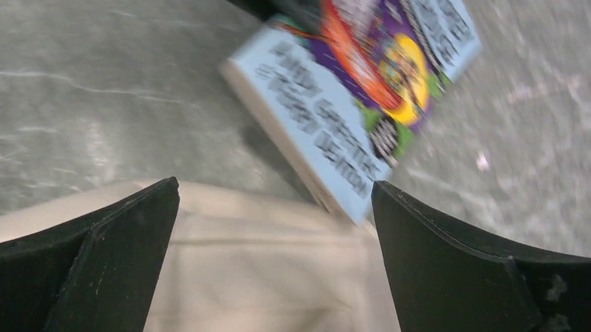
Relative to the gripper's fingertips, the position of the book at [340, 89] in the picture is higher.
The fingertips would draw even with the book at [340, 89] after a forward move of 0.068 meters.
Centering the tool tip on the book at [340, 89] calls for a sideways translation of 0.037 meters to the right.
